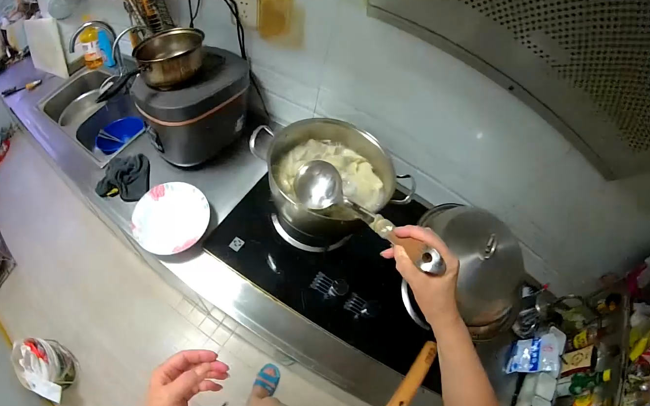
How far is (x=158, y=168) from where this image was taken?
0.789 meters

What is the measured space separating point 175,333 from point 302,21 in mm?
1387

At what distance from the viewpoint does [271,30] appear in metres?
0.669

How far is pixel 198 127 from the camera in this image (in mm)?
798

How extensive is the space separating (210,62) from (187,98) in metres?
0.117

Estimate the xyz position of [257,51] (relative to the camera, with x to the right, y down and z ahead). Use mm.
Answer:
(-174, -419, 737)

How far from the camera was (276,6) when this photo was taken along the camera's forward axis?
0.605 meters

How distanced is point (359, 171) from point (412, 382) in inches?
18.53

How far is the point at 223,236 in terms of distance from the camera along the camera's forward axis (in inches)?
28.98

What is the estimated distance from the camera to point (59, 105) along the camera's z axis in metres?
1.316

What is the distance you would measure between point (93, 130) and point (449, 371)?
1.340 metres

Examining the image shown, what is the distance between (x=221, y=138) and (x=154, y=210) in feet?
0.963

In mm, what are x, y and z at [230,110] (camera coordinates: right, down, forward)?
(-266, -271, 810)

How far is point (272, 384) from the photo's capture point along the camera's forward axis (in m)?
1.106

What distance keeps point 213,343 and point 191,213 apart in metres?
0.837

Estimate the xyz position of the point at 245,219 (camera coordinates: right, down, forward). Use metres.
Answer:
(-0.214, 0.043, 0.793)

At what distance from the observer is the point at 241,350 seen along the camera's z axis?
119.5 centimetres

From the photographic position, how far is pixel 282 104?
0.837m
